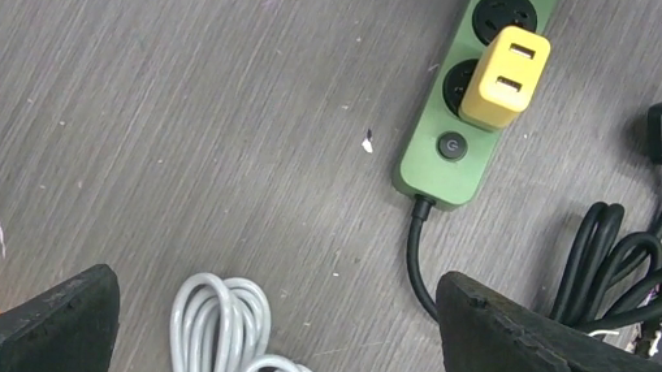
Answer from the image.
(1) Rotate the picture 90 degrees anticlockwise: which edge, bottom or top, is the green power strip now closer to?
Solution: Top.
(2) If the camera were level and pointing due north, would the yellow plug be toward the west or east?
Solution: East.
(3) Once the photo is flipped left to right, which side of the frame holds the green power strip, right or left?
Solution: Left.
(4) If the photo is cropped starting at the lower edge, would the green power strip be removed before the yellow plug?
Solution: Yes.
